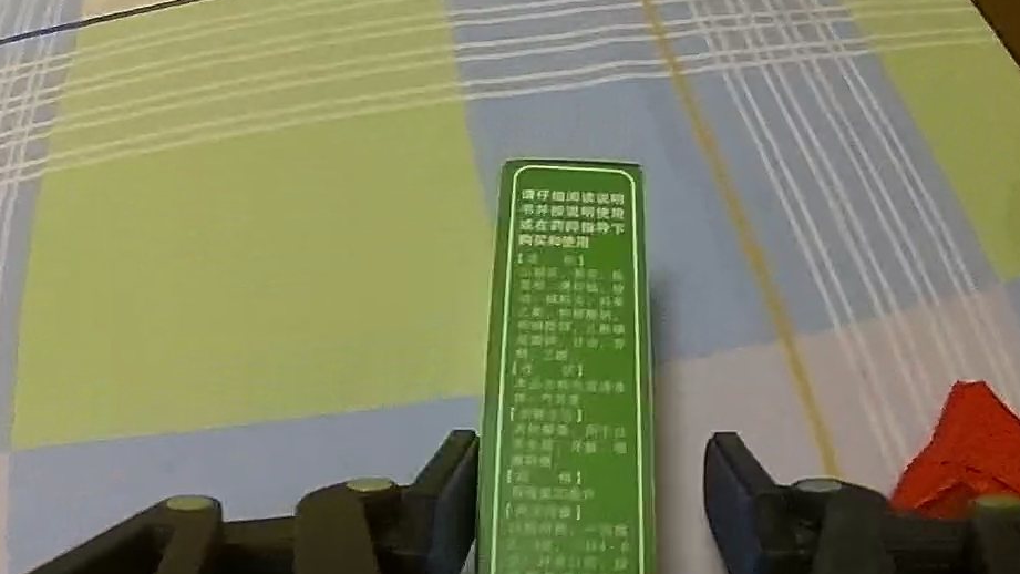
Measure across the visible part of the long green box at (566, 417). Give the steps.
True size ≈ 2.8 cm
Endpoints: (484, 417), (651, 417)
Apparent size = 651 − 484 = 167 px
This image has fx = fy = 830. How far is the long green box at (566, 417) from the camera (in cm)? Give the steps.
Distance from the camera = focal length × true size ÷ apparent size = 830 × 2.8 ÷ 167 = 13.9 cm
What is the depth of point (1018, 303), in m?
0.225
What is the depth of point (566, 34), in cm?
26.7
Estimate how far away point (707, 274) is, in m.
0.222
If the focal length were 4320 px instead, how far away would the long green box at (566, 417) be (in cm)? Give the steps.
Distance from the camera = focal length × true size ÷ apparent size = 4320 × 2.8 ÷ 167 = 72.4 cm
